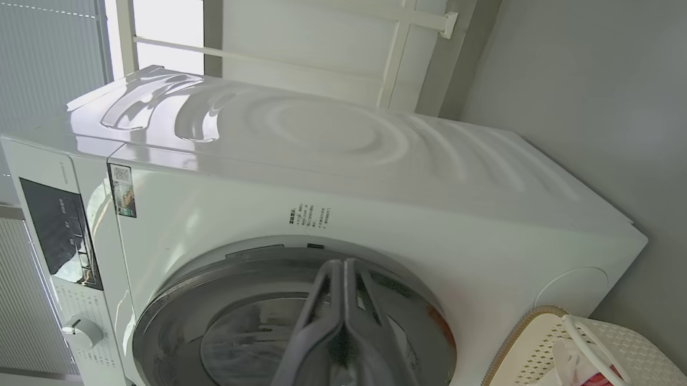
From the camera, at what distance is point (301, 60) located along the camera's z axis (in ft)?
3.93

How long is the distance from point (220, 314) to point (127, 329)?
142 mm

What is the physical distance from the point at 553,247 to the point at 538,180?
12.6 centimetres

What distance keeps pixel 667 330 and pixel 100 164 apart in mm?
698

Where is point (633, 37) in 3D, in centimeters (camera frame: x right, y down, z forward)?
(44.9, -24.1, 56.5)

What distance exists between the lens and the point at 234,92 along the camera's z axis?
0.63 m

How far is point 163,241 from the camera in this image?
429 millimetres

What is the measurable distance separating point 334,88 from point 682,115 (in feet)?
2.99

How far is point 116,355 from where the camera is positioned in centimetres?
50.8

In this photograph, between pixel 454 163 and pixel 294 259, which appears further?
pixel 454 163

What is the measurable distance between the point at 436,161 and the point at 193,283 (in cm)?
36.9

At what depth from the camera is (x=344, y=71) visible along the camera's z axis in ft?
3.97

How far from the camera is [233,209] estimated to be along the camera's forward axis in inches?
16.33

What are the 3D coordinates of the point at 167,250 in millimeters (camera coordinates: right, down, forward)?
(-222, 72, 437)

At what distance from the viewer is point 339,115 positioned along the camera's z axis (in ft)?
2.05

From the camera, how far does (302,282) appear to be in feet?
1.40

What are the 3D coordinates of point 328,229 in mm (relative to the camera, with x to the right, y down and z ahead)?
(-19, 44, 434)

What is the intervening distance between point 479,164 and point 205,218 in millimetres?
399

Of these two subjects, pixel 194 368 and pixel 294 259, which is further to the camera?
pixel 194 368

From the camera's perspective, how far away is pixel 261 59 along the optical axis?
1169 mm

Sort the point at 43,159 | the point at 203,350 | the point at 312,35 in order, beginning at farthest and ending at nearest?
the point at 312,35
the point at 203,350
the point at 43,159

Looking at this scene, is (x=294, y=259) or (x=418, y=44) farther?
(x=418, y=44)

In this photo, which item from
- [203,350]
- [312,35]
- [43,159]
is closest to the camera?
[43,159]
